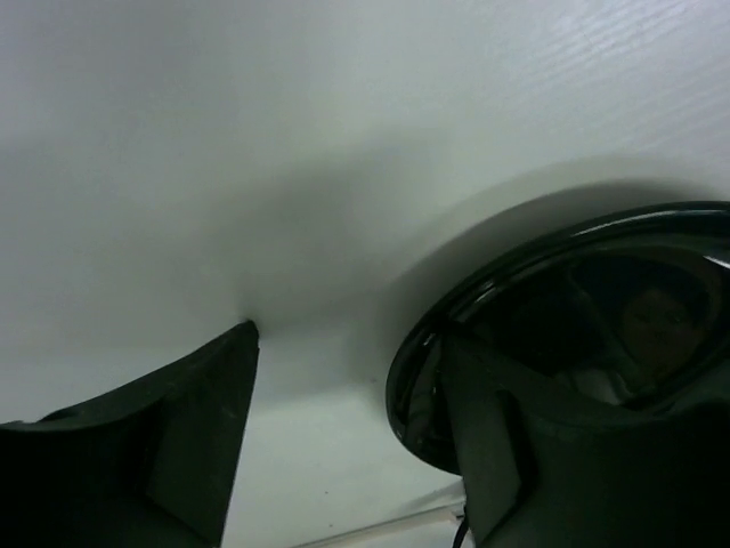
<question>What's the depth of the point at (358, 143) in this frame?</question>
<answer>4.2 in.</answer>
<question>So which is further, the point at (189, 242) or the point at (351, 486)?</question>
<answer>The point at (351, 486).</answer>
<question>Looking at this photo, what's the depth of the point at (258, 506)?</question>
<answer>9.5 in.</answer>
<question>Camera-to-point at (494, 62) range?</question>
<answer>3.8 in.</answer>
